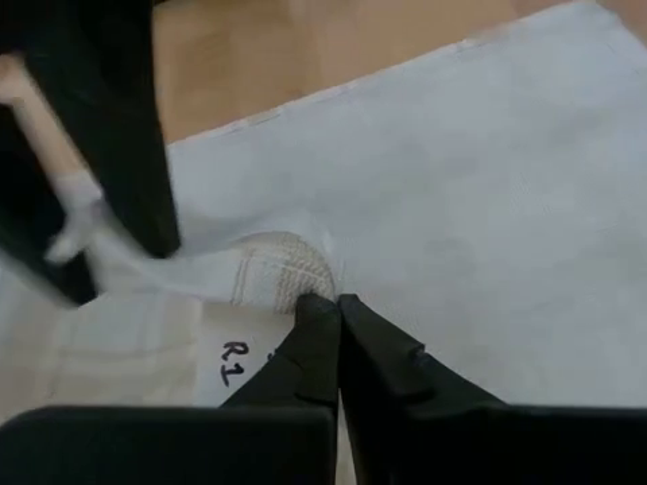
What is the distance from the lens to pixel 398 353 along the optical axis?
7.4 centimetres

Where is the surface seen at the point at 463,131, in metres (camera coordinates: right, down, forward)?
(0.075, -0.060, 0.241)

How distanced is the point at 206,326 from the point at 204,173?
17.0cm

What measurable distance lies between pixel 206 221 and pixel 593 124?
0.209 m

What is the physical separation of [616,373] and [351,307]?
0.439ft

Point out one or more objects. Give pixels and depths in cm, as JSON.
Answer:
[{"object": "towel", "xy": [291, 275], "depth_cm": 10.8}]

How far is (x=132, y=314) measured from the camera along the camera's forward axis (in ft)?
0.728

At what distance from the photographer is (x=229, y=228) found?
0.782 ft

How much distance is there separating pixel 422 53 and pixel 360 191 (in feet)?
0.355

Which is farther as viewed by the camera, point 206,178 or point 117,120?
point 206,178

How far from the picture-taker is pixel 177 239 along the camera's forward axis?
113mm

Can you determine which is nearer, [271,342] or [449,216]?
[271,342]

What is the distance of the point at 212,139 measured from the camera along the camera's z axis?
27.4 cm

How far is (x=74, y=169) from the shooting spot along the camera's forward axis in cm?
28.7

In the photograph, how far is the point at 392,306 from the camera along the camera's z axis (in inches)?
7.90

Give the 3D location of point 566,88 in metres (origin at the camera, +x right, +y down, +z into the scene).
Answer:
(0.130, -0.083, 0.242)

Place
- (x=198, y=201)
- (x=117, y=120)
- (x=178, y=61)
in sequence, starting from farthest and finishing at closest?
(x=178, y=61) → (x=198, y=201) → (x=117, y=120)

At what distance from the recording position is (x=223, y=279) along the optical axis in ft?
0.363
